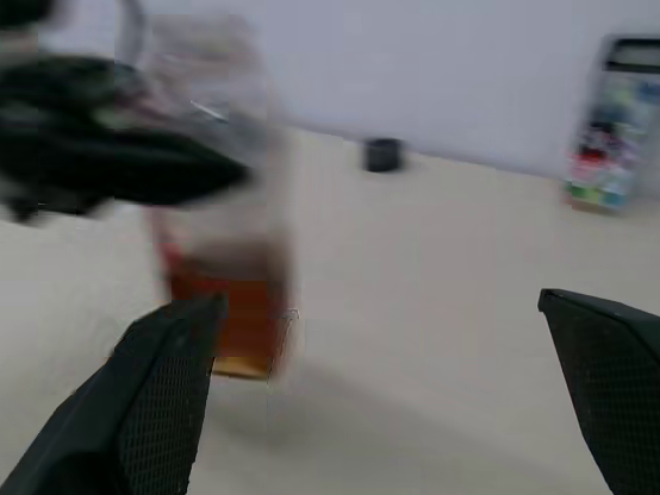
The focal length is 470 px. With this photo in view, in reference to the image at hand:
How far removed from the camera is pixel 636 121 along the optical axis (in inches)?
18.92

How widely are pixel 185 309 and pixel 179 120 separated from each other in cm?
11.2

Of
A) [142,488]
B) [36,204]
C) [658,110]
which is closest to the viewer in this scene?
[142,488]

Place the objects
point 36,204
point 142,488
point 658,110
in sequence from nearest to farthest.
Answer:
point 142,488 → point 36,204 → point 658,110

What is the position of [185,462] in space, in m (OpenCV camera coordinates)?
(-0.024, 0.036, 0.076)

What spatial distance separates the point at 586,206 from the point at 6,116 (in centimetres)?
53.6

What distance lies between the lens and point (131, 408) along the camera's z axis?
6.0cm

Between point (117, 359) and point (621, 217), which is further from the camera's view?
point (621, 217)

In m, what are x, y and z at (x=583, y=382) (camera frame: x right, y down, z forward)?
(0.047, 0.025, 0.084)

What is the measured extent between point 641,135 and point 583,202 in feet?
0.291

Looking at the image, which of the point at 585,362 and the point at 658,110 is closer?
the point at 585,362

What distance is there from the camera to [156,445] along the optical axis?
0.066 metres

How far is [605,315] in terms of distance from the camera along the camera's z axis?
0.078 metres

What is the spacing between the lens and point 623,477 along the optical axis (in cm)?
7.2

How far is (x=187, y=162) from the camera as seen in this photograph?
0.560 feet

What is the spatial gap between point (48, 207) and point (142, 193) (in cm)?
4.9

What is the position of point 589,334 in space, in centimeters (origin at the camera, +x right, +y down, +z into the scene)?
(4.7, 1.6, 8.3)

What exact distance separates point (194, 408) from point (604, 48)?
24.38 inches

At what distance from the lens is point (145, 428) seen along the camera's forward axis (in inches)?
2.47

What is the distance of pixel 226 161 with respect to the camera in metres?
0.174

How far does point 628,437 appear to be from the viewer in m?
0.070

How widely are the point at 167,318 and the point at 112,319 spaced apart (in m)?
0.322
